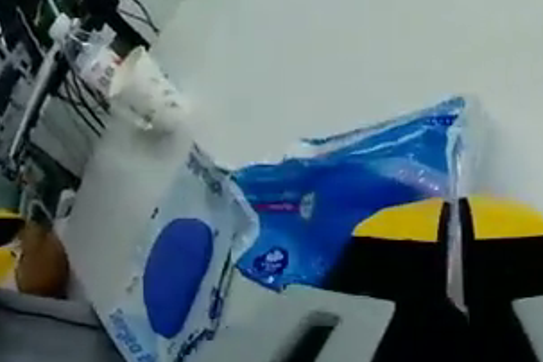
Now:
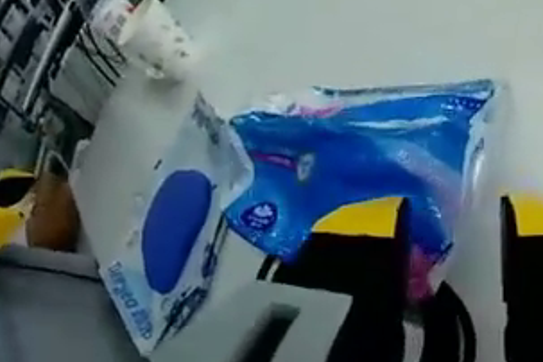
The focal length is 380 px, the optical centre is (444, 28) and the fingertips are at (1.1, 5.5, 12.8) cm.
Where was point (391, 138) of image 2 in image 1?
[381, 158]
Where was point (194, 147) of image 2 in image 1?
[192, 196]
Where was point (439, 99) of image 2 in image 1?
[419, 121]
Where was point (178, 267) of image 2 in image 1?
[183, 312]
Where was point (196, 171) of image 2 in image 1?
[196, 219]
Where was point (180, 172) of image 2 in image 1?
[179, 220]
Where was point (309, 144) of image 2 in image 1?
[308, 183]
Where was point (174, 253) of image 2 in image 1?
[178, 298]
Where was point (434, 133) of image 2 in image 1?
[417, 145]
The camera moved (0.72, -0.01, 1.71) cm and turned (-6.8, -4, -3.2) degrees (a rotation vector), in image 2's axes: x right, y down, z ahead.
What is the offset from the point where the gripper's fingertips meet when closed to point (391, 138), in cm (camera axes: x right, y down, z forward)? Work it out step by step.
In image 1: (381, 158)
Lens distortion: too large to triangulate
Estimated depth ~ 13.5 cm
Right of the camera ~ -1.9 cm
Down from the camera ~ 4.1 cm
Offset = (right, down, depth) - fingertips = (-1.9, 4.1, 13.5) - (1.1, 5.5, 12.8) = (-3.0, -1.4, 0.7) cm
Is that point where the fingertips would close? maybe
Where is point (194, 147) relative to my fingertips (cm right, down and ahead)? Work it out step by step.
In image 1: (192, 196)
Lens distortion: too large to triangulate
Estimated depth ~ 24.2 cm
Right of the camera ~ -19.8 cm
Down from the camera ~ 9.4 cm
Offset = (right, down, depth) - fingertips = (-19.8, 9.4, 24.2) - (1.1, 5.5, 12.8) = (-20.9, 3.9, 11.4) cm
Is that point where the fingertips would close? no
